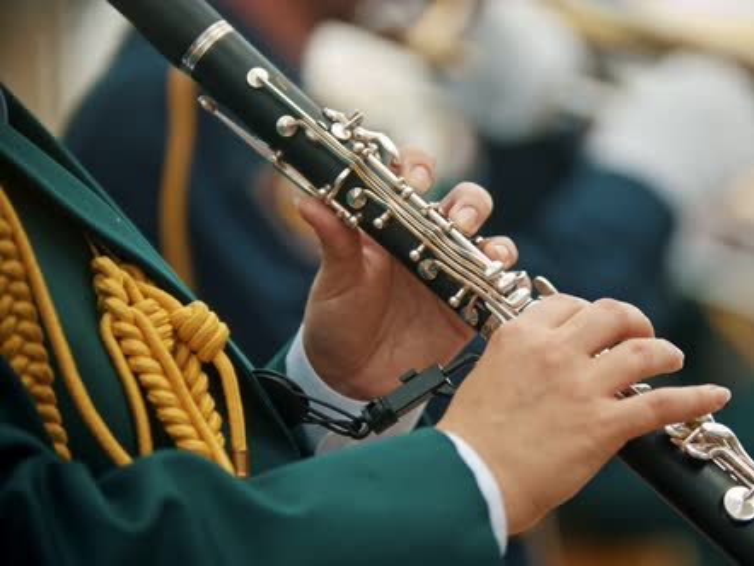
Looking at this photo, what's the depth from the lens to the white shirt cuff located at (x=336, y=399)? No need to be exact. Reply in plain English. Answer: The distance between the lens and the white shirt cuff located at (x=336, y=399) is 1.3 m.
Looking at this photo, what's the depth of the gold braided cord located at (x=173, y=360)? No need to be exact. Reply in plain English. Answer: The distance between the lens and the gold braided cord located at (x=173, y=360) is 1.2 m.
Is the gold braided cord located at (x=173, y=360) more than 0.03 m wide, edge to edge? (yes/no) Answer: Yes
